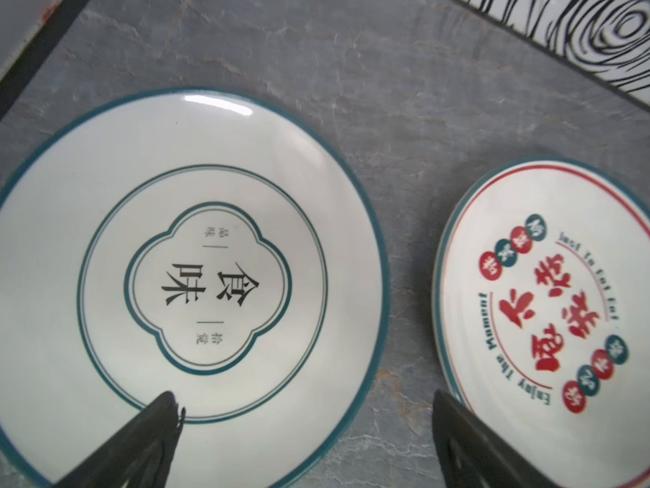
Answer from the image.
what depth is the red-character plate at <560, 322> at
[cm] Its depth is about 19.9 cm.
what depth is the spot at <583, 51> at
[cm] Its depth is about 28.7 cm.
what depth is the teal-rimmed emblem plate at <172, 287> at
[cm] Its depth is about 14.7 cm.
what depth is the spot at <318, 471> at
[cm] Its depth is about 15.2 cm.
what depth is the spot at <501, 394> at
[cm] Its depth is about 17.9 cm.
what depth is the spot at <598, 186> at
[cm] Its depth is about 20.9 cm.
